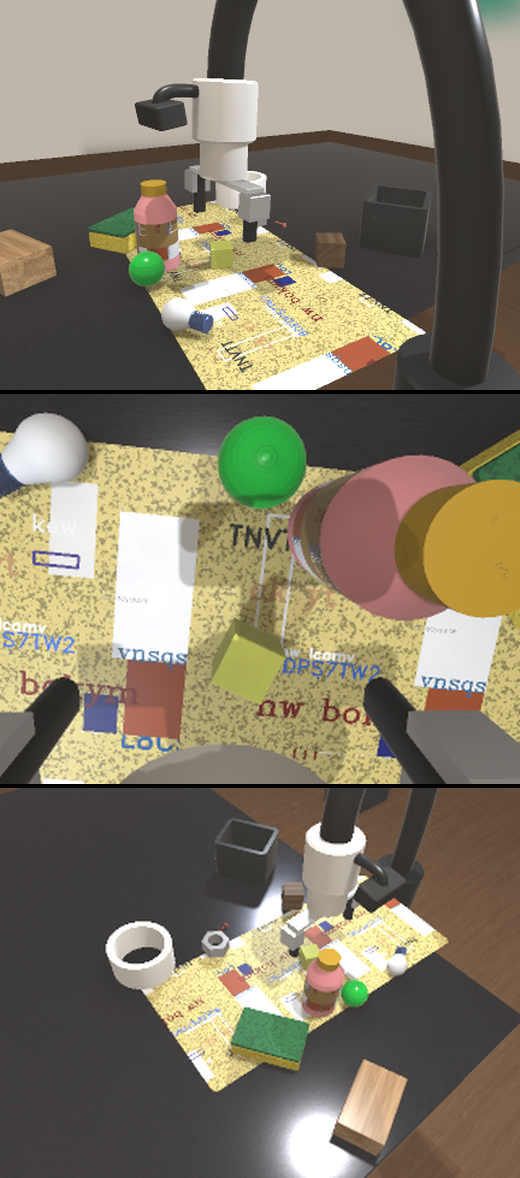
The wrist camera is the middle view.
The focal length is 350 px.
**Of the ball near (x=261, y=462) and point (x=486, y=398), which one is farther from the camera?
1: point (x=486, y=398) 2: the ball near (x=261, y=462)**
1

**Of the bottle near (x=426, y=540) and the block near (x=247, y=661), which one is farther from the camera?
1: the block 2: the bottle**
1

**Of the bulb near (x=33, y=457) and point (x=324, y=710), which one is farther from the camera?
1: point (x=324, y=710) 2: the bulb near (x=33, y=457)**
1

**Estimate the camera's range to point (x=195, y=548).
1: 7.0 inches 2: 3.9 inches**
1

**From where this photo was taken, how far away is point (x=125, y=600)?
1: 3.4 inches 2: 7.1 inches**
2

